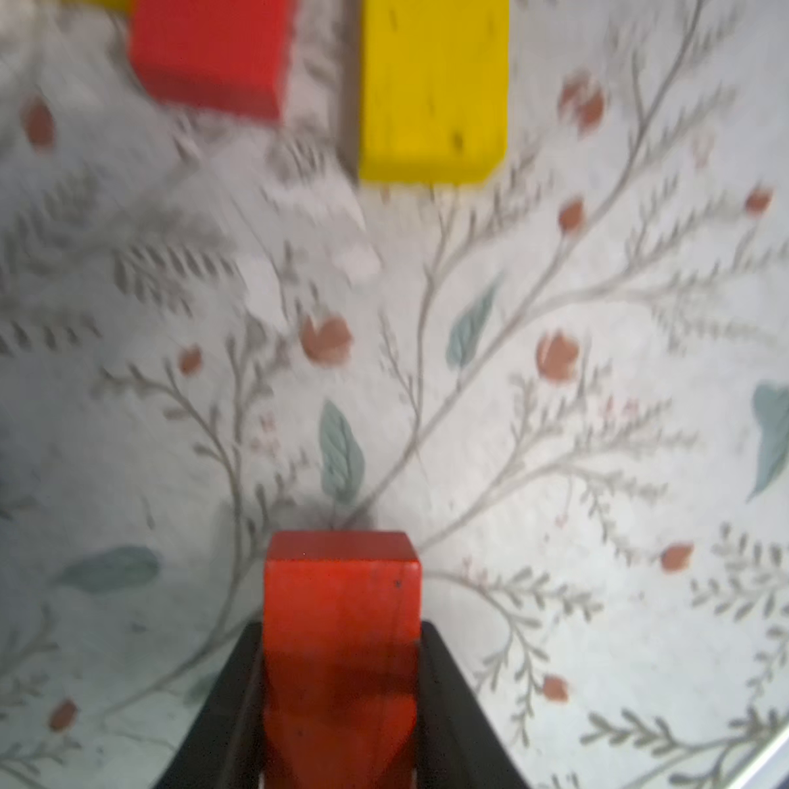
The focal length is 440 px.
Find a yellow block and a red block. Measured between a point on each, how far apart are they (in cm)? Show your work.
Yellow block: at (434, 45), depth ≈ 8.9 cm
Red block: at (342, 579), depth ≈ 7.7 cm
Difference across the image ≈ 9.8 cm
Depth difference = 8.9 - 7.7 = 1.2 cm
Distance = √(difference across the image² + depth difference²) = √(9.8² + 1.2²) = 9.9 cm
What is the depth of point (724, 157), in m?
0.108
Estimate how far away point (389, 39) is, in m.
0.088
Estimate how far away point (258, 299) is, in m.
0.104
